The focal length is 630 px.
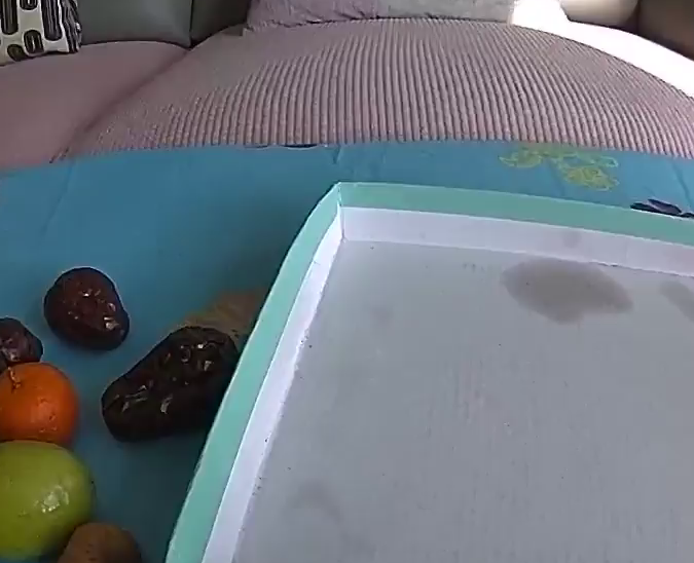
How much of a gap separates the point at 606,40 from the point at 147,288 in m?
0.633

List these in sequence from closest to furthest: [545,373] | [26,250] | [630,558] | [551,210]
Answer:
[630,558], [545,373], [551,210], [26,250]

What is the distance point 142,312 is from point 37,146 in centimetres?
39.1

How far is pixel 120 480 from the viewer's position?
0.664 ft

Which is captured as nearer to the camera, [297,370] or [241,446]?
[241,446]

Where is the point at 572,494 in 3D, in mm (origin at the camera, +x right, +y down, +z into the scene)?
(73, 67, 186)

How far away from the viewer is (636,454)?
19.8 cm

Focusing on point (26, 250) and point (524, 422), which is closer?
point (524, 422)

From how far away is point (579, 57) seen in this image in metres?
0.592

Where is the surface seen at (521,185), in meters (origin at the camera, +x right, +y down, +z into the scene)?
(0.104, -0.061, 0.371)

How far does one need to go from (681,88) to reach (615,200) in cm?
29.7

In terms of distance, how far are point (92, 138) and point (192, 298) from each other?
0.331m

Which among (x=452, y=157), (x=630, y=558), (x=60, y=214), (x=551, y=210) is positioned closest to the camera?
(x=630, y=558)

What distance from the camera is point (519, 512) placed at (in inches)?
7.17

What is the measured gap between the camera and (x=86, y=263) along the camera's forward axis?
324 millimetres

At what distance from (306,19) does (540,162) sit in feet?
1.556

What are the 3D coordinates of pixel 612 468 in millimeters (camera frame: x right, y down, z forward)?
(91, 61, 194)

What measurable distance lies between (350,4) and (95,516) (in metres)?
0.710

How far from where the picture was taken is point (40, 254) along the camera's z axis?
1.104ft

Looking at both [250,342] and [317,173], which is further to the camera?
[317,173]

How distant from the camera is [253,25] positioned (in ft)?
2.529

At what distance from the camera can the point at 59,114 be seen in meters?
0.632

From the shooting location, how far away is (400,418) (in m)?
0.217
